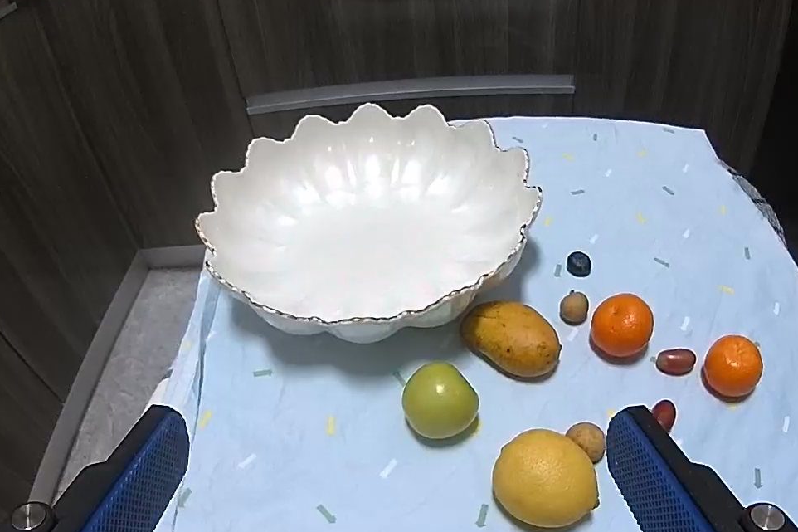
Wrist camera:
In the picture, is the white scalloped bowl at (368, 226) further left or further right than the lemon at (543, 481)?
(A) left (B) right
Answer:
A
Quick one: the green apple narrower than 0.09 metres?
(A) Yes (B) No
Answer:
A
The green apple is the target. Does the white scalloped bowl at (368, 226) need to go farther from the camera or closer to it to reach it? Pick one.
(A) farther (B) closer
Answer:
B
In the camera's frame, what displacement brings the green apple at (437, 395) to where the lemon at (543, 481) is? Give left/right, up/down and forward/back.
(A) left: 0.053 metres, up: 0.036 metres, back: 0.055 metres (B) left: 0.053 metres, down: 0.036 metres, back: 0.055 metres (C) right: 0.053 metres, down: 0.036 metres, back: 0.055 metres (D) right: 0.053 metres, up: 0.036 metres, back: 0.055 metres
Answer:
C
